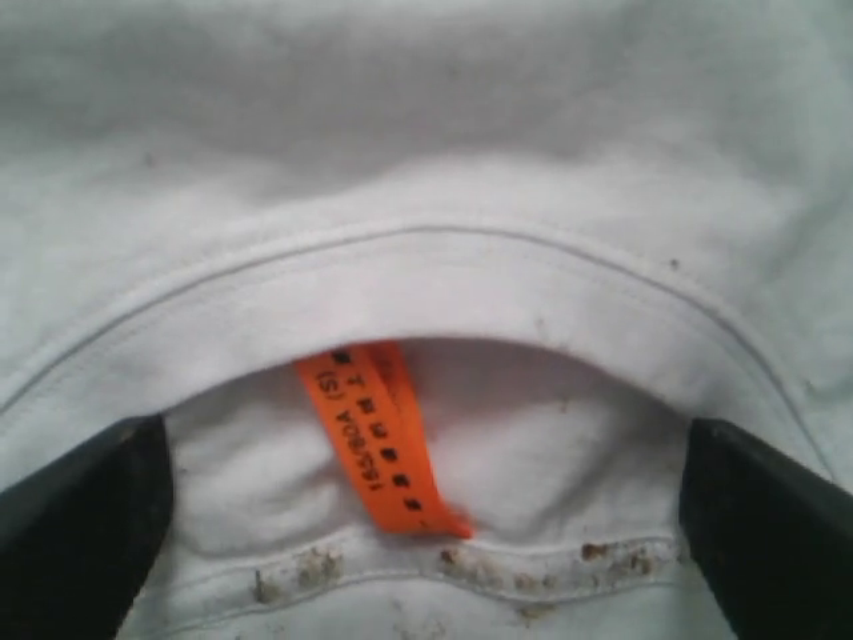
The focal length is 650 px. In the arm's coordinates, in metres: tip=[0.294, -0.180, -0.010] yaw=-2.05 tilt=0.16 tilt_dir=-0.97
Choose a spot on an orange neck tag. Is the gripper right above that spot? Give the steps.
Orange neck tag: at (379, 434)
Spot straight below the gripper: (432, 461)
Gap right in the image ≈ -0.009 m
Gap up in the image ≈ 0.005 m
Image right, in the arm's axes = (cos(yaw), sin(yaw)) = (cos(-2.05), sin(-2.05)) = (-0.461, -0.887)
Image up, in the arm's axes = (-sin(yaw), cos(yaw)) = (0.887, -0.461)
Move = gap right × image right + gap up × image up = -0.009 × (-0.461, -0.887) + 0.005 × (0.887, -0.461) = (0.009, 0.006) m
Target = tip + move = (0.294, -0.180) + (0.009, 0.006) = (0.303, -0.174) m
Distance to move = √(0.009² + 0.006²) = 0.011 m
Lined up (within 0.02 m)? 0.011 < 0.02, so yes
